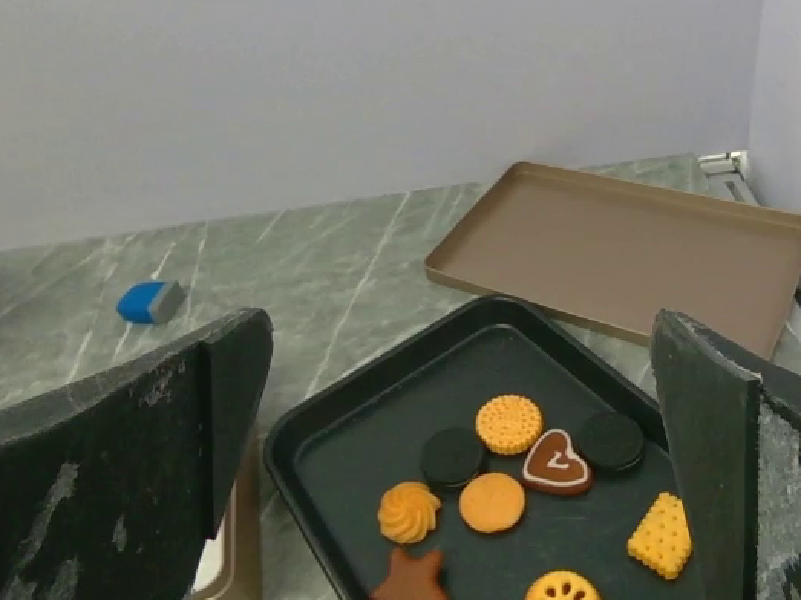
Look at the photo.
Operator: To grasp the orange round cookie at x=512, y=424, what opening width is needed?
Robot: 1.9 in wide.
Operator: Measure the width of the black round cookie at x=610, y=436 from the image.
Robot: Around 1.7 in, I'd say.
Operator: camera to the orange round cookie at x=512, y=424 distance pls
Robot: I'd estimate 19.0 in.
